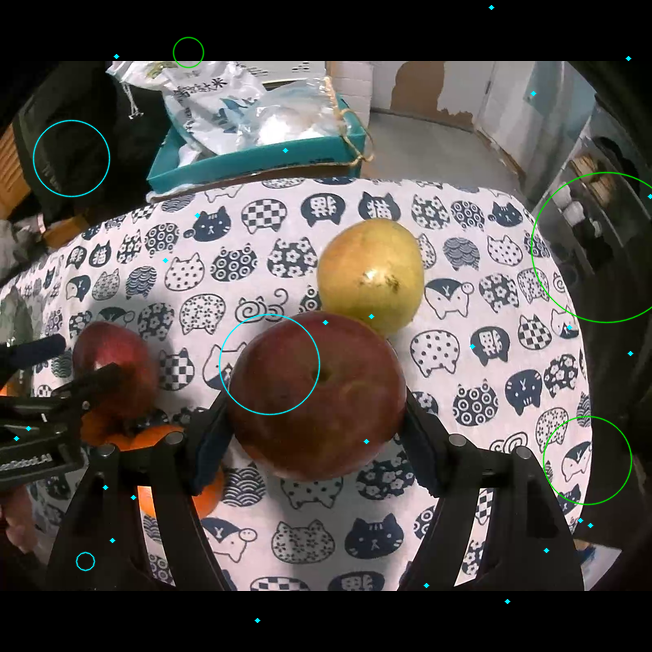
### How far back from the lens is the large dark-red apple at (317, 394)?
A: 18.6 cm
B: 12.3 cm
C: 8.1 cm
C

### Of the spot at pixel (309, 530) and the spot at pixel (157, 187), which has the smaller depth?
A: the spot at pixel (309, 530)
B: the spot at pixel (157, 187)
A

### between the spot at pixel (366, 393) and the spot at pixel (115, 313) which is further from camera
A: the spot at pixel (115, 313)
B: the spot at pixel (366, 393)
A

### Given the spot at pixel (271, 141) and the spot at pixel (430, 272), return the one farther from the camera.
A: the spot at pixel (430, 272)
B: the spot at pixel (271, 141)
B

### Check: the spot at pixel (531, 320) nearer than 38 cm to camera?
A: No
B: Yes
B

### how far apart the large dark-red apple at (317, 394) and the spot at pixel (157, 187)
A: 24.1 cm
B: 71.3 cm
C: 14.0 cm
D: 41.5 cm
D

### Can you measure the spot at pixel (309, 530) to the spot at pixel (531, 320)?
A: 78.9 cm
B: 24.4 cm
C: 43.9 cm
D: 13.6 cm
B

